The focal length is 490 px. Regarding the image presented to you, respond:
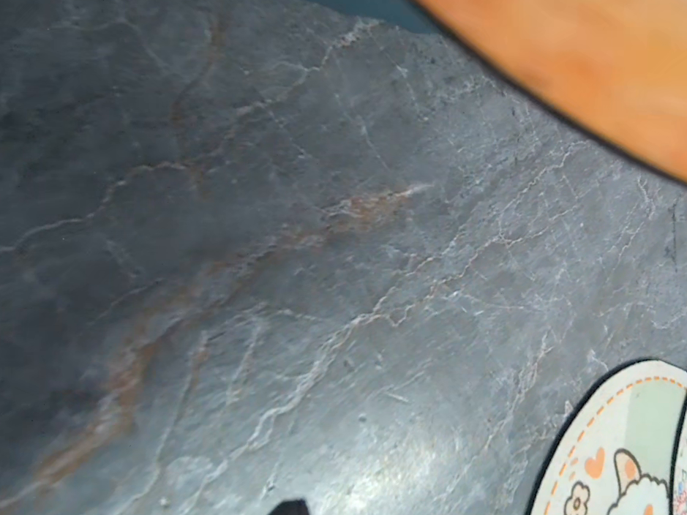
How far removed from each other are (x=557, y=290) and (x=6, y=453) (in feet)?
0.570

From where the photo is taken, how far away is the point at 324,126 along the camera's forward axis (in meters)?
0.157

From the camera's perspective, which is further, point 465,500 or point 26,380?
point 465,500

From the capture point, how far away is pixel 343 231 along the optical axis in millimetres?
159

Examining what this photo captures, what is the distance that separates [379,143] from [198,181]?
0.177ft

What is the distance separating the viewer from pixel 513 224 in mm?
186

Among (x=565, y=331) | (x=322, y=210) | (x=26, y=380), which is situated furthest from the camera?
(x=565, y=331)

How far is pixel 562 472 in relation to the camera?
193 millimetres

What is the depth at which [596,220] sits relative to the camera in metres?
0.205

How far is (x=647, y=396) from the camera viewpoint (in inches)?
8.58

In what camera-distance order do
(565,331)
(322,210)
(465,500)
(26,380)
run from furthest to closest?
1. (565,331)
2. (465,500)
3. (322,210)
4. (26,380)

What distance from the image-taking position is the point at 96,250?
0.137m

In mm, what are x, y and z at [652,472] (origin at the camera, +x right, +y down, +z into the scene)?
(156, 104, 220)

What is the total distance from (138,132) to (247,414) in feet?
0.241

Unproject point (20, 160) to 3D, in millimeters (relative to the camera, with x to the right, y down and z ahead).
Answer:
(-67, -20, 131)

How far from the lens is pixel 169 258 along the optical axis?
142 millimetres

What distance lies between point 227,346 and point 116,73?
0.224ft

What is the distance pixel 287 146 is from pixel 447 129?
0.057 meters

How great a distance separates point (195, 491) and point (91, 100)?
94 mm

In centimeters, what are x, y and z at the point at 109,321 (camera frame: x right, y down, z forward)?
(-5.2, 1.4, 13.8)

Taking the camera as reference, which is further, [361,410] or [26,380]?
[361,410]

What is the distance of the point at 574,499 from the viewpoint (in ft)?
0.645

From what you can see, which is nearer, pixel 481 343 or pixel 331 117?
pixel 331 117
